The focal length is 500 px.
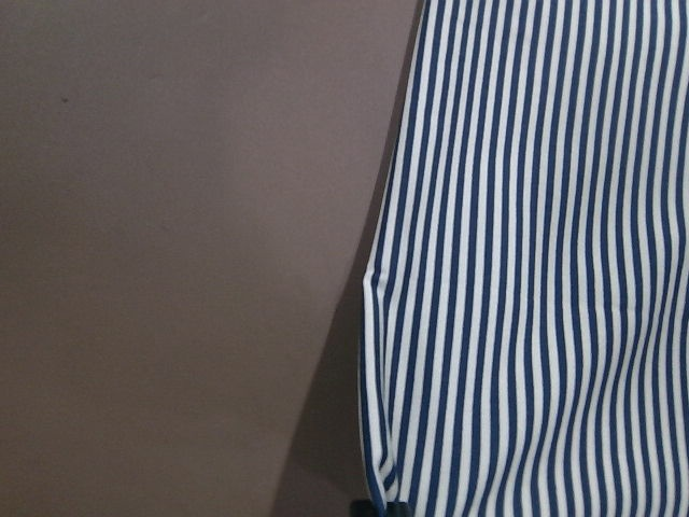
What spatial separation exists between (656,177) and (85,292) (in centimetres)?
25.4

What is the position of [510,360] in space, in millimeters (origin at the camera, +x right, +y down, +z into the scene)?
(69, 41, 207)

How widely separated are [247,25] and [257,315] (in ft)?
0.41

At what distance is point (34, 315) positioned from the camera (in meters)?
0.21

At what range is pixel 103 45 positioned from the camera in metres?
0.22

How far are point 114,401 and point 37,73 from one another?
5.72 inches

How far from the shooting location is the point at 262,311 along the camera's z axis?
0.689ft

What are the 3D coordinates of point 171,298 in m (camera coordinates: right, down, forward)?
(-0.073, 0.016, 0.210)

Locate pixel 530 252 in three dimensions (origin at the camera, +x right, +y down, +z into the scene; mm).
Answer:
(81, -4, 218)

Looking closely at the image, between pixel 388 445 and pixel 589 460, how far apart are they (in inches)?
3.46

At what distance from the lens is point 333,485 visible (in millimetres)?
205

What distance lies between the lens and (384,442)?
17.9 cm

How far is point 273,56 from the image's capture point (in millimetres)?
218

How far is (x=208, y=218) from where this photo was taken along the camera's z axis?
21.3 cm

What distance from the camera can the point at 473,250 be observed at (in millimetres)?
213

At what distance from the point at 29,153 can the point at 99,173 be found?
1.25 inches

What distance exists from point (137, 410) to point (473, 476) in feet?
0.46

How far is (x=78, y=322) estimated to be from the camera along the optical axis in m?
0.21
